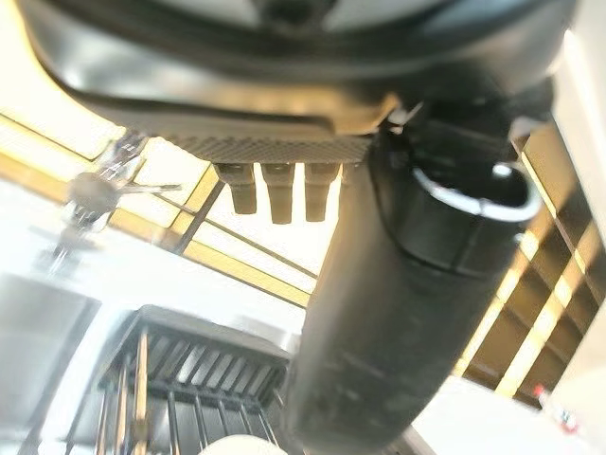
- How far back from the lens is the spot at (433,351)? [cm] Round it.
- The spot at (433,351) sits about 6 centimeters away.
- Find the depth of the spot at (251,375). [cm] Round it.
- Looks like 37 centimeters.
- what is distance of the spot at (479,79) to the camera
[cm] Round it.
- Approximately 5 centimeters.
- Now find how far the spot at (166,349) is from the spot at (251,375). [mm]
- I get 110 millimeters.
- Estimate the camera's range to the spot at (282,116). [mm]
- 56 millimeters, roughly.
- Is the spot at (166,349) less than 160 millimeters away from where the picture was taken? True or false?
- false
